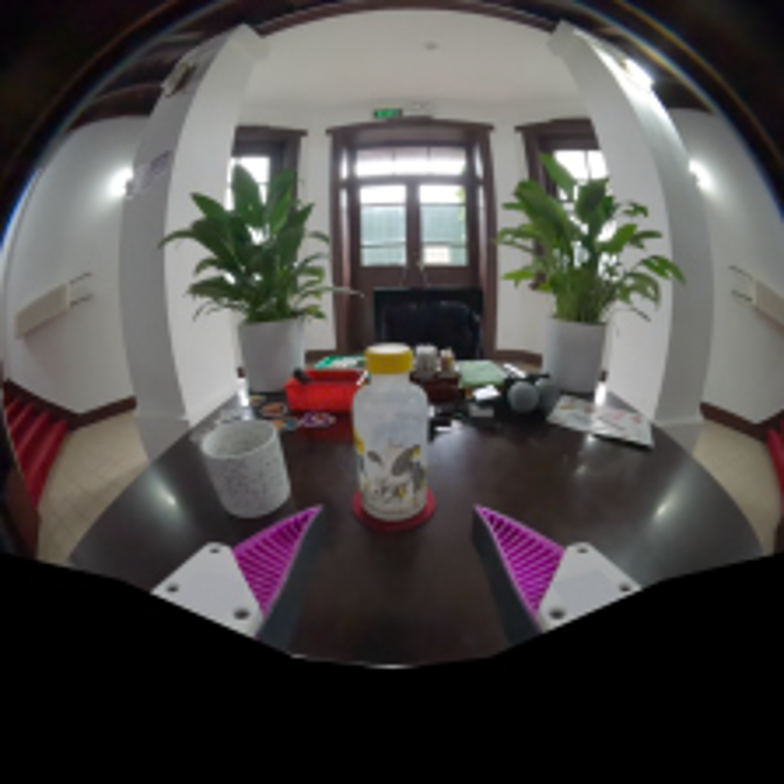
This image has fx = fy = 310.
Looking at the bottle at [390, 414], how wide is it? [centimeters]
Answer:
6.0 cm
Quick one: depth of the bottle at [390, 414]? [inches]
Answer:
9.7 in
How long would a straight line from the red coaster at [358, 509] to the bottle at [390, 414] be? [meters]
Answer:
0.121 m
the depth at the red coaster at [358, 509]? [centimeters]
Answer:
30.0 cm
